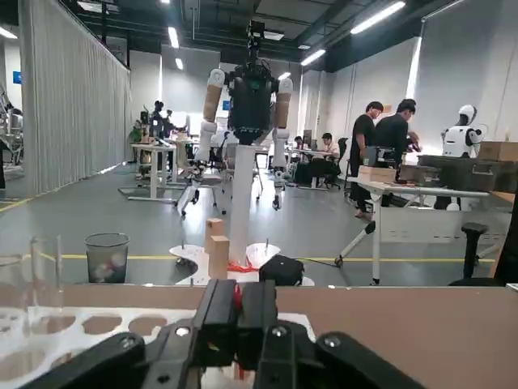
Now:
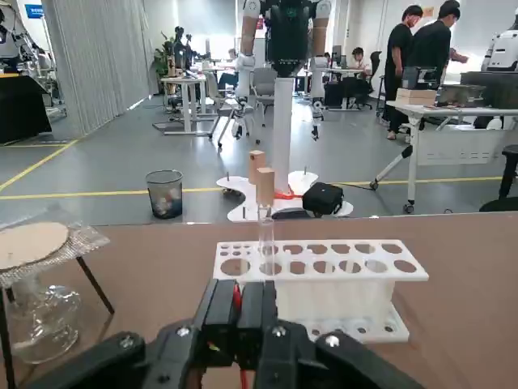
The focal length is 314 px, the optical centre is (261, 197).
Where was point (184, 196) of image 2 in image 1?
[129, 263]
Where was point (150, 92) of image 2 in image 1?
[125, 159]
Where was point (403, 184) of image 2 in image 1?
[368, 262]
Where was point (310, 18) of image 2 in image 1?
[273, 92]
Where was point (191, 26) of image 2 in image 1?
[173, 103]
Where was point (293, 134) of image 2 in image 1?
[261, 207]
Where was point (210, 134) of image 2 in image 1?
[175, 202]
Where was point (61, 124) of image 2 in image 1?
[21, 182]
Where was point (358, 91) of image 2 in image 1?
[327, 172]
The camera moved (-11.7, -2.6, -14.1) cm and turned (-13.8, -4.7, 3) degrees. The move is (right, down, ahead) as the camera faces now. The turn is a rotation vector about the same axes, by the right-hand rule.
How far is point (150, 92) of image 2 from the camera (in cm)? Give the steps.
In image 1: (125, 159)
Lens distortion: small
Without the rotation = (125, 159) rotated by (13.8, 4.7, -3) degrees = (144, 88)
Disparity in x = 144 - 150 = -6 px, too small to triangulate
Depth by eye ≈ 802.1 cm
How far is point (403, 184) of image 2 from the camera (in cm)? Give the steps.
In image 1: (368, 262)
Lens distortion: small
Without the rotation = (368, 262) rotated by (13.8, 4.7, -3) degrees = (397, 180)
Disparity in x = 397 - 403 = -6 px, too small to triangulate
Depth by eye ≈ 283.8 cm
